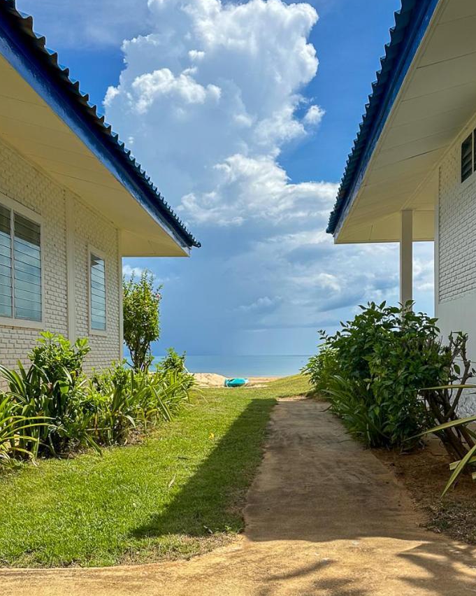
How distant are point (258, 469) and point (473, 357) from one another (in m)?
3.77

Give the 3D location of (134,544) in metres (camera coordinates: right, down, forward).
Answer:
(-0.63, 1.51, 3.42)

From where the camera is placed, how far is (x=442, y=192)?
950 cm

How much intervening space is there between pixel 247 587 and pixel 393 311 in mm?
4220

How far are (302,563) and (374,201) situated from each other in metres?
8.87

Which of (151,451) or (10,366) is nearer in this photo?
(151,451)

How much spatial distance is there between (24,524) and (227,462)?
7.60 ft

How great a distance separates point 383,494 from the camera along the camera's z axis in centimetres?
448

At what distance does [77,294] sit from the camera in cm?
1062

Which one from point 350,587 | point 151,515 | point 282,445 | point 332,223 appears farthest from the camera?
point 332,223

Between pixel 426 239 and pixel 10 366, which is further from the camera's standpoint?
pixel 426 239

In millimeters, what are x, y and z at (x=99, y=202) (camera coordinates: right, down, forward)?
(-2618, -1795, 10978)

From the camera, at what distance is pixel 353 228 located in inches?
533

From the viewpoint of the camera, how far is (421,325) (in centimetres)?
598

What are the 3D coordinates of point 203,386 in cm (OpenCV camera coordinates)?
(-106, 278, 1768)

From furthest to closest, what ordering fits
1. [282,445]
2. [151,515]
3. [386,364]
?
[282,445], [386,364], [151,515]

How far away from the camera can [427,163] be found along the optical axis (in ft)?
30.6

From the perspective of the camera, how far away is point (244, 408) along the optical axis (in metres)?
10.7

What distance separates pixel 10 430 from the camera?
544cm

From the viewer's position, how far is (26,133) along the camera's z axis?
7364 mm

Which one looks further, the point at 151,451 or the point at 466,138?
the point at 466,138

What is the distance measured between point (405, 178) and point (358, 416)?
5.09 metres

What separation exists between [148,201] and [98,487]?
23.7 ft
